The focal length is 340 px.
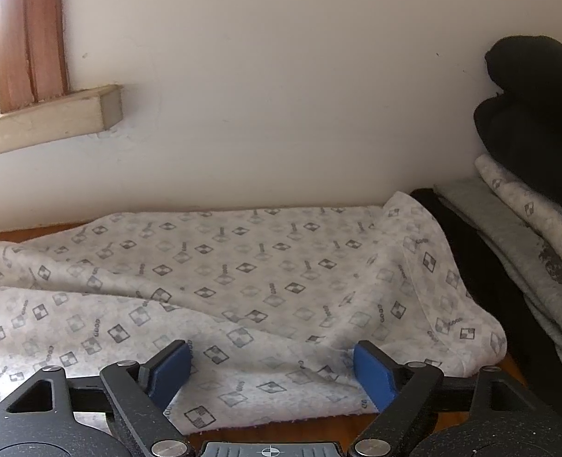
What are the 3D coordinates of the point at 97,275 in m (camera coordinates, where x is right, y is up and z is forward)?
(-0.113, -0.027, 0.193)

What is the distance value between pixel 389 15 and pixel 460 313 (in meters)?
0.216

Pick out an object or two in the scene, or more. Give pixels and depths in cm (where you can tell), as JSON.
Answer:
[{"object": "patterned garment", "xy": [218, 290], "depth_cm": 20.2}, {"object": "wooden table", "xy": [511, 366]}]

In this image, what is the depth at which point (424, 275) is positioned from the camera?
203 millimetres

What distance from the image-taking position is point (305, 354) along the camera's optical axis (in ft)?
0.500

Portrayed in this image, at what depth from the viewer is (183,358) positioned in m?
0.123

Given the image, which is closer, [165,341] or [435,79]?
[165,341]

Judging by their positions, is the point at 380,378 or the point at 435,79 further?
the point at 435,79

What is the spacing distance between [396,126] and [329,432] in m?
0.229

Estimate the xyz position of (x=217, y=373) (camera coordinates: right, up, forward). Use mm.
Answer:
(-28, -65, 146)

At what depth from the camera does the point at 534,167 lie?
21.4 cm

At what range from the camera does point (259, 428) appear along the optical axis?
0.461ft

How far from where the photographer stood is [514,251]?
204mm

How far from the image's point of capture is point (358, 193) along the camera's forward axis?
0.292 metres

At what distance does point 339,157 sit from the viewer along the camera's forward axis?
27.6cm

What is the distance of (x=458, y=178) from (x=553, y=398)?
21.2cm

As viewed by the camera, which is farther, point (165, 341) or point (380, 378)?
point (165, 341)

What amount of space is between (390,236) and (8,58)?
0.321m
